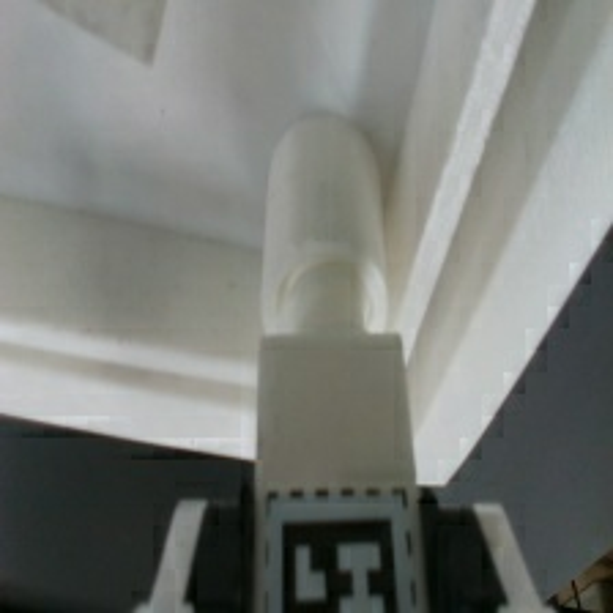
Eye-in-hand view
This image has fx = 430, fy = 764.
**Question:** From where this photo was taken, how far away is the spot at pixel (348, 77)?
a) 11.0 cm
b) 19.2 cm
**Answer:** a)

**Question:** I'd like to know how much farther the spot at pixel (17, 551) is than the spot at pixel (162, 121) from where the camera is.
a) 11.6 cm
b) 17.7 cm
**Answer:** b)

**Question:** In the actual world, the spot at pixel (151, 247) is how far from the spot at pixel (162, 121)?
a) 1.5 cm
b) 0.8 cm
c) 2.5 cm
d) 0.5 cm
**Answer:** c)

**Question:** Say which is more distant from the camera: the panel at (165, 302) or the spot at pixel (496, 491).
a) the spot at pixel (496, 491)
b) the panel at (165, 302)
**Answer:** a)

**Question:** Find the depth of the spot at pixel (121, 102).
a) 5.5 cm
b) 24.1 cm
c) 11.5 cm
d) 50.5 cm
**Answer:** c)

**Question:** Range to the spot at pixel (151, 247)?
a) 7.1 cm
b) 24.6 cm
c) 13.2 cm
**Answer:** c)

